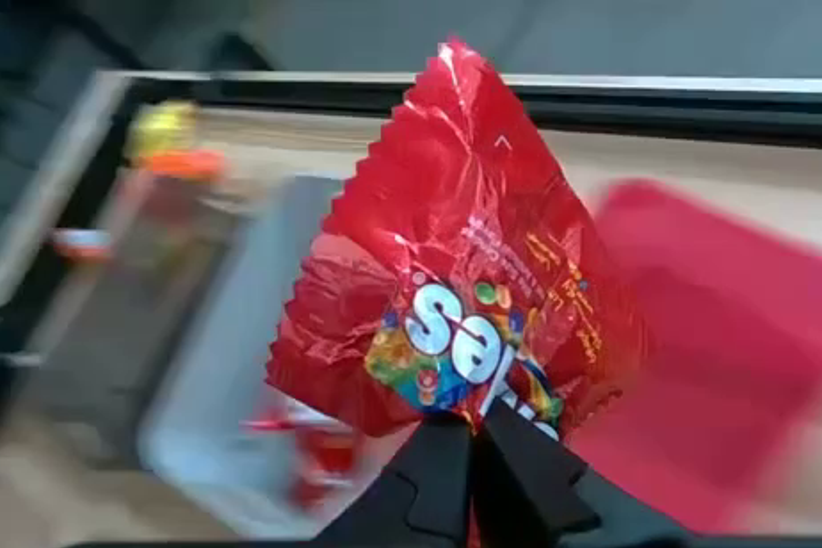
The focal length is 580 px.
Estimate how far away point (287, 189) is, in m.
0.369
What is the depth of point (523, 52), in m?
1.593
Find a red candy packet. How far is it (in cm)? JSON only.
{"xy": [463, 308], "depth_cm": 10.2}
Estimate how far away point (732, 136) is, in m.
0.324
